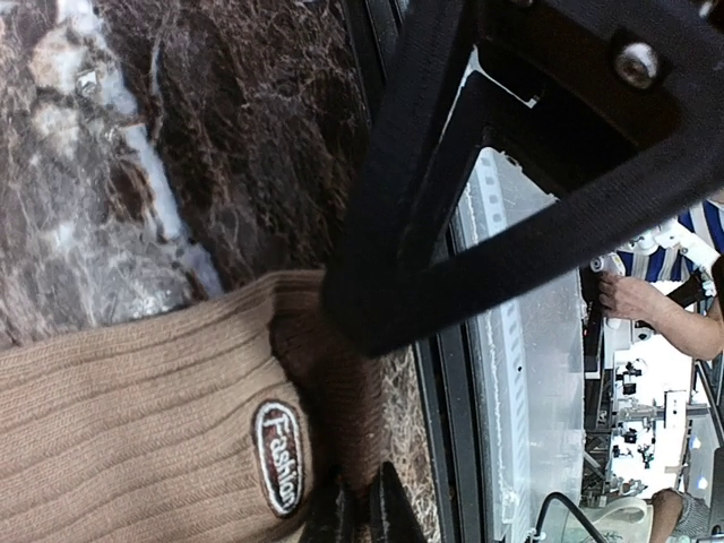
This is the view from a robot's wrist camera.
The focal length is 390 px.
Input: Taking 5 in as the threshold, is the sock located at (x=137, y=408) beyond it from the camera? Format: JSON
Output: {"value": false}
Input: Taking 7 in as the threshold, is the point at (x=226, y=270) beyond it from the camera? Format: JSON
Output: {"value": false}
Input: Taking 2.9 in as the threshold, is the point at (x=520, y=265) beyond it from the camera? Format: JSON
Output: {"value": false}
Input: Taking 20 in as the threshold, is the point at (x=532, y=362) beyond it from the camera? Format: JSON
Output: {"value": false}
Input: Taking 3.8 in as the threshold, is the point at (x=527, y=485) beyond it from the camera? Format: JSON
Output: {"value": true}
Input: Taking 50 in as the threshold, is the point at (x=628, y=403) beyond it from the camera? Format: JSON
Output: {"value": true}
